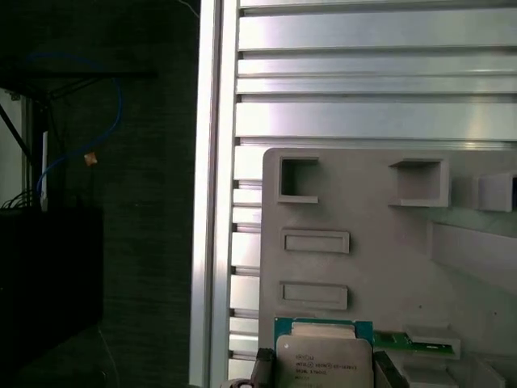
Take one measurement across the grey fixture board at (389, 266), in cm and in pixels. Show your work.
Physical size ≈ 15.3 cm
Opposite edges: (388, 330), (391, 150)
Size in the image = √((391 - 388)² + (330 - 150)²) = 180 px
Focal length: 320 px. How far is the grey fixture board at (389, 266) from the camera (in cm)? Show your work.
Distance from the camera = focal length × physical size / size in the image = 320 × 15.3 / 180 = 27.2 cm
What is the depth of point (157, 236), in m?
1.138
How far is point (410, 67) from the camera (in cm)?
27.3
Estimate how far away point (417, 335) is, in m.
0.252
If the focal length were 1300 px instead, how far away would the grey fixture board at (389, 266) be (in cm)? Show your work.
Distance from the camera = focal length × physical size / size in the image = 1300 × 15.3 / 180 = 110.5 cm
